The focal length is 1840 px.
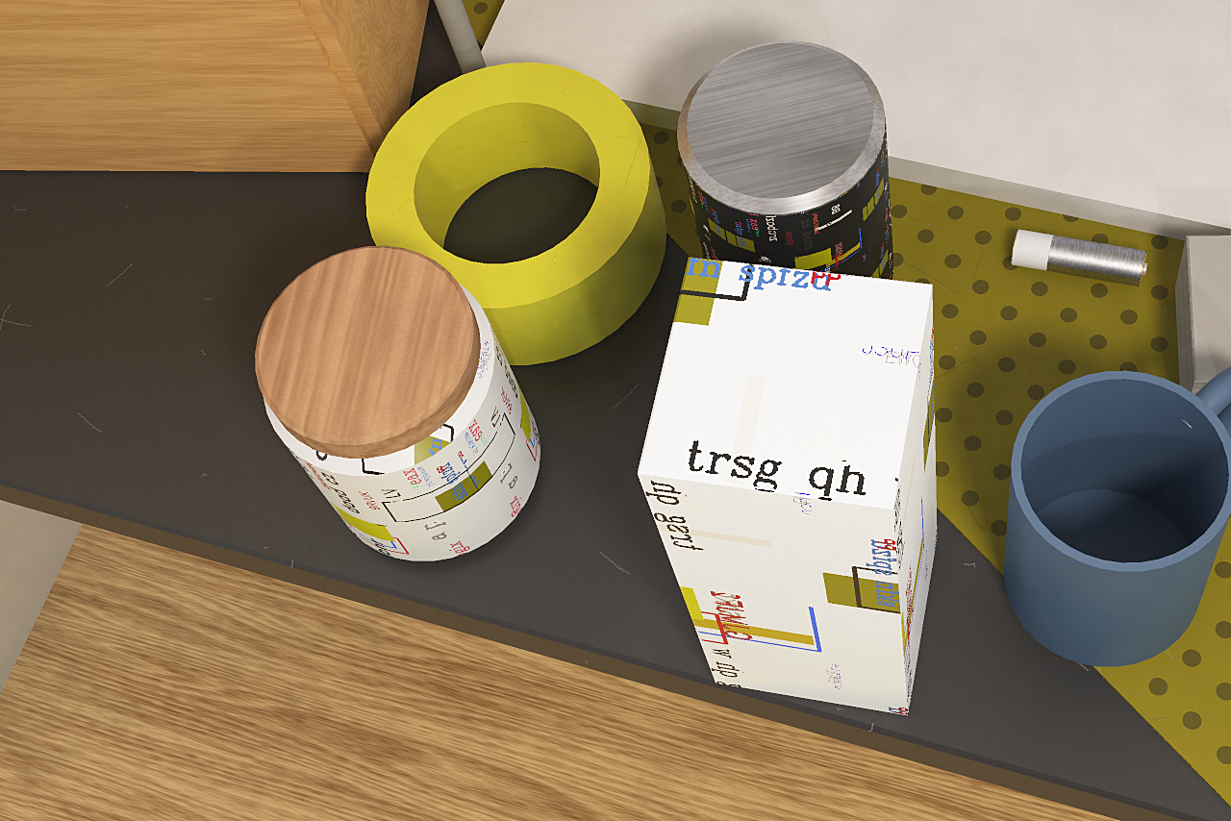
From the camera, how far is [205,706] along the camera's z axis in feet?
5.181

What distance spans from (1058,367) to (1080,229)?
6.3cm

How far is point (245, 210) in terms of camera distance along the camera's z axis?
811 millimetres

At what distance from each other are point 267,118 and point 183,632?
3.030 ft

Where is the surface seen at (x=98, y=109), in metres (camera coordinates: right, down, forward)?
(-0.220, -0.128, 0.785)

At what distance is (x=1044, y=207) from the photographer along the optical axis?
0.742 metres

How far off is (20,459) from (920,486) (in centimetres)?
39.6

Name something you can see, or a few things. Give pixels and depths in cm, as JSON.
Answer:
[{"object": "box", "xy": [799, 477], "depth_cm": 50.2}]

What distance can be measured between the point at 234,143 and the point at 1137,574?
0.429 m

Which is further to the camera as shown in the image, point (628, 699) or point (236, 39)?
point (628, 699)

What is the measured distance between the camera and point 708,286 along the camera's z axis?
53.2 cm

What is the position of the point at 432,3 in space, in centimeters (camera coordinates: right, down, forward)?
(-8.4, -18.6, 84.5)

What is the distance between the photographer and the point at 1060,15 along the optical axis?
765mm

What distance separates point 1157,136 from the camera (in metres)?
0.733

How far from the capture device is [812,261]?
2.195ft

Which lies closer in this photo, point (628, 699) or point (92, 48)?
point (92, 48)

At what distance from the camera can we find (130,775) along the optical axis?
156.2 centimetres
